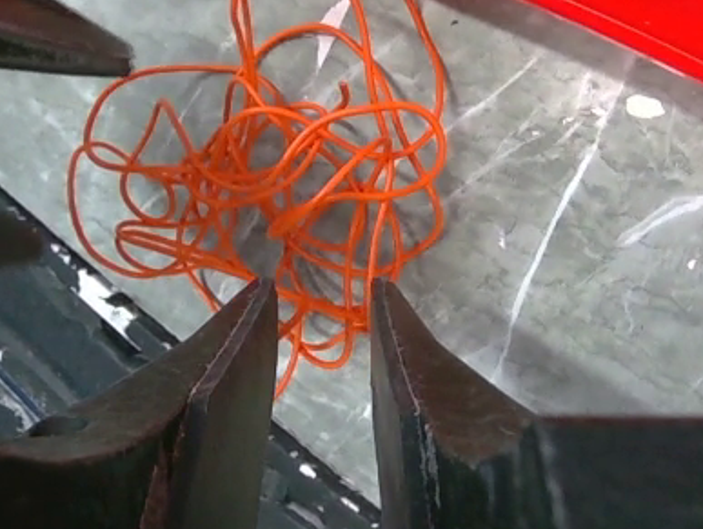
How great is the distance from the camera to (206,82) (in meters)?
0.22

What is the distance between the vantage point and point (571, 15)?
0.14m

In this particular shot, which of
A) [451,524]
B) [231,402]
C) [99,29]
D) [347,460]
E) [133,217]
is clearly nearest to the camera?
[451,524]

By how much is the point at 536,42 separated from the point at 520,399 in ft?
0.30

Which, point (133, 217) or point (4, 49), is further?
point (133, 217)

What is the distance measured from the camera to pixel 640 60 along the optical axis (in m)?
0.16

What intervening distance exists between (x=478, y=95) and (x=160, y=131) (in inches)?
4.29

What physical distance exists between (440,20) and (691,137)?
6.9 cm

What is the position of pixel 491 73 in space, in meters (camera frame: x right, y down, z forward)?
(0.036, -0.049, 0.181)

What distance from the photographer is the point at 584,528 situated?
0.03 m

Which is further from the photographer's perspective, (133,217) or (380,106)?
(133,217)

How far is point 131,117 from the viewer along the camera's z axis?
0.785 feet

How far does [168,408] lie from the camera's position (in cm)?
8.3

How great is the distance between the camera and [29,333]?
0.27 metres

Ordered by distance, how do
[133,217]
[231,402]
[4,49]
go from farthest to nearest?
[133,217], [4,49], [231,402]

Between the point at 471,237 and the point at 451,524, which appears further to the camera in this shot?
the point at 471,237

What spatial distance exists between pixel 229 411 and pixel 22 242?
0.395 feet

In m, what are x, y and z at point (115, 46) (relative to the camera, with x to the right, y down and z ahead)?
(-0.055, -0.050, 0.161)

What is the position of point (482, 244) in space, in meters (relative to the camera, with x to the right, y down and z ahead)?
(0.034, -0.005, 0.188)

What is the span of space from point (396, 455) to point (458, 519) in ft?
0.11

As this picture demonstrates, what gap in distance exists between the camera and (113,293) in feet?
0.83

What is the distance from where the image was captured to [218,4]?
0.22m

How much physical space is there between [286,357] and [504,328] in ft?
0.23
